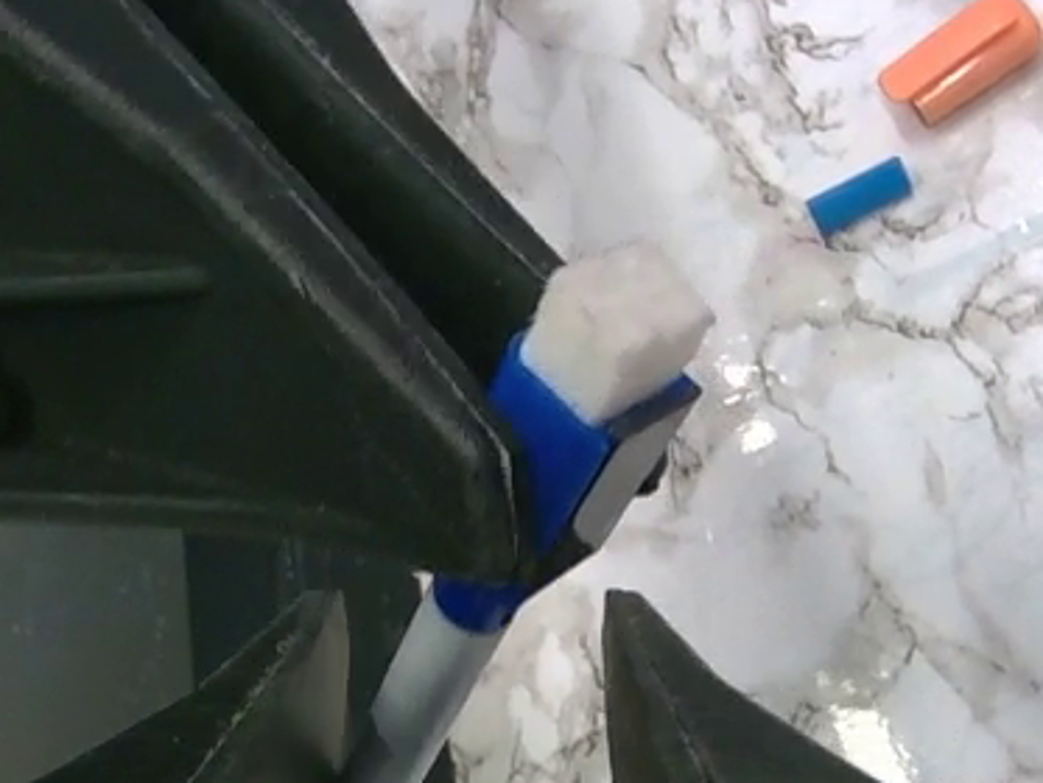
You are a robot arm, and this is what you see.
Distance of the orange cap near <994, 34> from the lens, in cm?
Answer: 31.6 cm
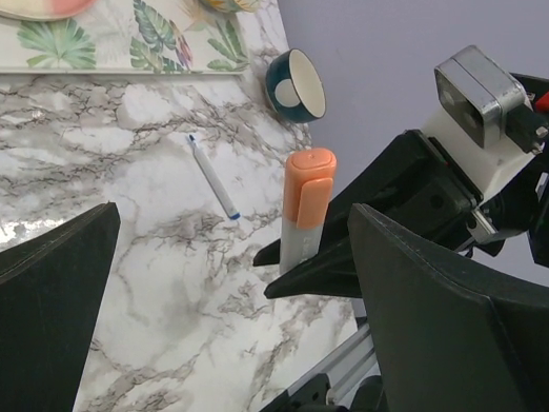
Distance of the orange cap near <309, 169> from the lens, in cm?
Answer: 18.0 cm
